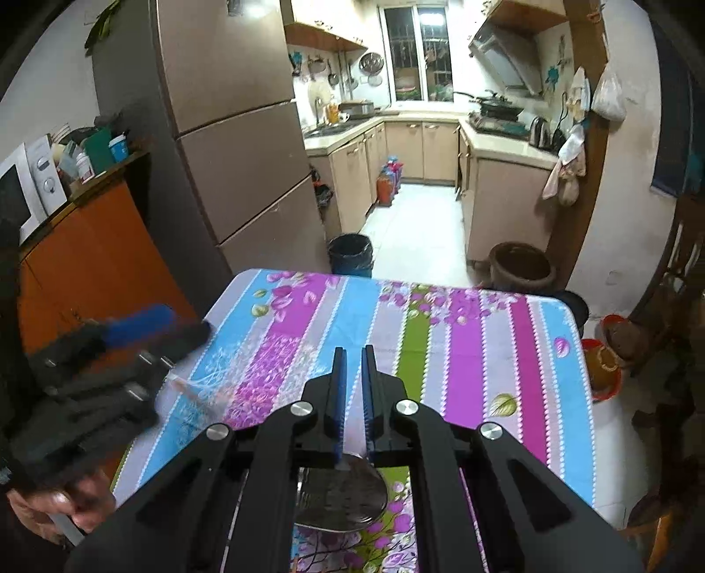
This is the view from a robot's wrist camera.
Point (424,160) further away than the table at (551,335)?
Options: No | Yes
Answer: Yes
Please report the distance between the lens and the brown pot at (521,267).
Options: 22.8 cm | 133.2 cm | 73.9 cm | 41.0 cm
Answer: 133.2 cm
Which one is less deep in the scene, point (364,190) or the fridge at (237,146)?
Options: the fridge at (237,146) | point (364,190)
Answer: the fridge at (237,146)
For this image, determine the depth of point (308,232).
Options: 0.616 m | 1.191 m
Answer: 1.191 m
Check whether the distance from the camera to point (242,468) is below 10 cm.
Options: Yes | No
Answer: Yes
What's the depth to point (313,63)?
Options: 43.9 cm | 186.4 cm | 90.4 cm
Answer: 186.4 cm
